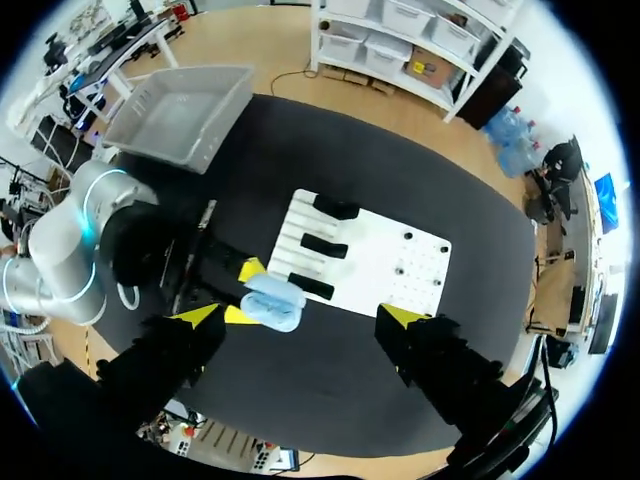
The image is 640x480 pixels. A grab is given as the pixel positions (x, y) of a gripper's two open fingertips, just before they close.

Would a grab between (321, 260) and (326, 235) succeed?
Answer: Yes

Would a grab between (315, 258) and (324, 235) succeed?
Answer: Yes

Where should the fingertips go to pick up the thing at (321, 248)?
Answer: [[318, 260], [326, 234]]

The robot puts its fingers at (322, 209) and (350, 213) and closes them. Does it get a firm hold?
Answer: No

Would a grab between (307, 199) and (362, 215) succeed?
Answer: Yes

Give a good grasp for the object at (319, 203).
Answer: [[329, 225], [338, 197]]

